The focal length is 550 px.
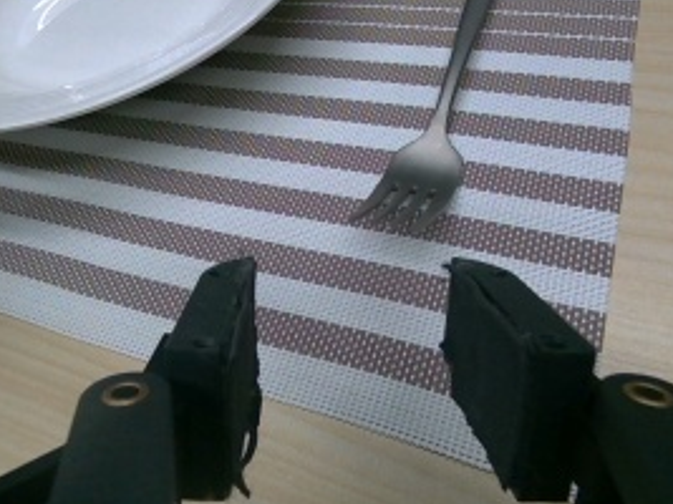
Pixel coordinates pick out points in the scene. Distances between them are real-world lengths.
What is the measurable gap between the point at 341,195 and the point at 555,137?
0.07 meters

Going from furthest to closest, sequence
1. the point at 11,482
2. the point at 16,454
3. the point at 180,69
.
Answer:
the point at 180,69, the point at 16,454, the point at 11,482

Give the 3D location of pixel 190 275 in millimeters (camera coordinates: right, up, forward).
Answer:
(-47, -8, 173)

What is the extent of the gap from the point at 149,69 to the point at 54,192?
0.211ft

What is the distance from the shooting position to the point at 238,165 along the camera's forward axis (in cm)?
19.8

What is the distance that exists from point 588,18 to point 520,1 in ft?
0.09

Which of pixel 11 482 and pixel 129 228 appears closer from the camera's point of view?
pixel 11 482

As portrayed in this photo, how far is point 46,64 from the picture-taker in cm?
24.2

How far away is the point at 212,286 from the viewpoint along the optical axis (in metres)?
0.09

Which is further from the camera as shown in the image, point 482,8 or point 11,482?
point 482,8

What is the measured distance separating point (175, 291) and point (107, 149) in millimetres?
79

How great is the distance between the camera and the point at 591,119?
0.19 metres

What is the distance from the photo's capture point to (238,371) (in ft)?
0.25

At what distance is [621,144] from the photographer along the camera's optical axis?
179 millimetres

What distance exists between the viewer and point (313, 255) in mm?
171

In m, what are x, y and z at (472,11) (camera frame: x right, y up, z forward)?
(0.053, 0.095, 0.222)

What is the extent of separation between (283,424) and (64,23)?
9.01 inches

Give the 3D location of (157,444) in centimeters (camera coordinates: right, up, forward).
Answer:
(-1.9, -2.1, 5.7)

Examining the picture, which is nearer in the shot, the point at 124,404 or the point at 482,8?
the point at 124,404

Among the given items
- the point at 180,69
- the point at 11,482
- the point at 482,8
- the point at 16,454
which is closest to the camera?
the point at 11,482

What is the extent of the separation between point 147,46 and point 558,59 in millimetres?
168

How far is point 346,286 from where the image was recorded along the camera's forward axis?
0.16 meters

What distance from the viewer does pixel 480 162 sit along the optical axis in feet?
0.60
